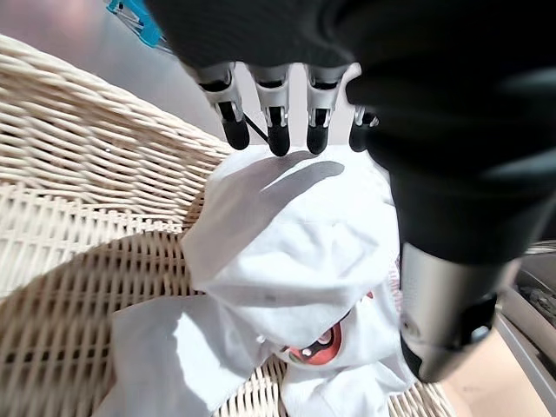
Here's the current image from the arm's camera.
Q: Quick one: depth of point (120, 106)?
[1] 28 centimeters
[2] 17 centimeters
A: 2
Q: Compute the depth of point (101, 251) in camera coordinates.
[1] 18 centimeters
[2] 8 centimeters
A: 1
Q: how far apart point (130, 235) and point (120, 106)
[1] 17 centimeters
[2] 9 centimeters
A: 2
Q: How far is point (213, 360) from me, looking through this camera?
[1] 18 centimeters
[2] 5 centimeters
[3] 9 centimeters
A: 1
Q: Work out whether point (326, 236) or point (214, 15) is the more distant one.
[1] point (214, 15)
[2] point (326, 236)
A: 2
